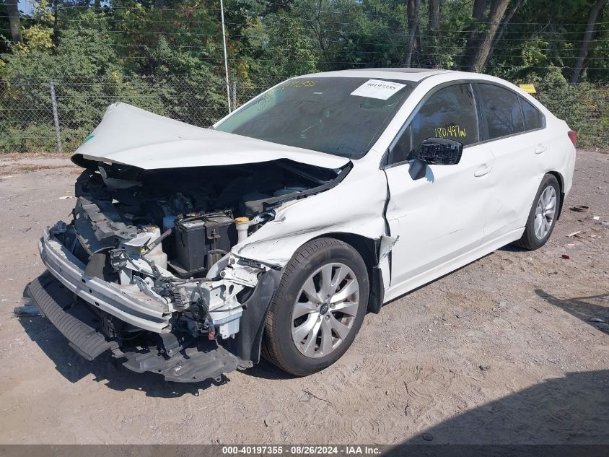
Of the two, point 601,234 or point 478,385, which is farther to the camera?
point 601,234

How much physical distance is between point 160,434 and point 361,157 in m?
2.20

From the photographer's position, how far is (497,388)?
3.49 metres

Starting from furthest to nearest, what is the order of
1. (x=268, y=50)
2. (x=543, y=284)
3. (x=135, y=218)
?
(x=268, y=50) > (x=543, y=284) > (x=135, y=218)

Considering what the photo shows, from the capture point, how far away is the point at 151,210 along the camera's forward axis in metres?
3.87

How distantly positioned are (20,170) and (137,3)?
879 cm

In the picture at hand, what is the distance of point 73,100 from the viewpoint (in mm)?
12340

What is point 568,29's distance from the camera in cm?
2032

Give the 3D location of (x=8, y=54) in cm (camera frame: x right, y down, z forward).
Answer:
(-769, -452, 1392)

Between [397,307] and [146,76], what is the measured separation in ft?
36.3

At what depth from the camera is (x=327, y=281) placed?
3.47 meters

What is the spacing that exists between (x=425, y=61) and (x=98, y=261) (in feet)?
48.9

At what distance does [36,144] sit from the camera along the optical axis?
12.2 meters

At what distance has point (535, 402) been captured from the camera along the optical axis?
132 inches

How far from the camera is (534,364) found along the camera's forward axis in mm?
3768

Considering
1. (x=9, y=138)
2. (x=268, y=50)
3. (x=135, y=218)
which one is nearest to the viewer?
(x=135, y=218)

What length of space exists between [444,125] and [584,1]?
1813cm

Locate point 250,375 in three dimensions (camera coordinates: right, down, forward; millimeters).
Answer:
(-366, 986, 3604)

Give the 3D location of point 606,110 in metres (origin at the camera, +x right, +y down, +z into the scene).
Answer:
(7.89, -3.07, 13.99)

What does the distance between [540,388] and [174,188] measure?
2888mm

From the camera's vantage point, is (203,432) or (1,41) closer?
(203,432)

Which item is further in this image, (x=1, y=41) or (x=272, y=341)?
(x=1, y=41)

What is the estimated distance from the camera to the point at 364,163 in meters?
3.73
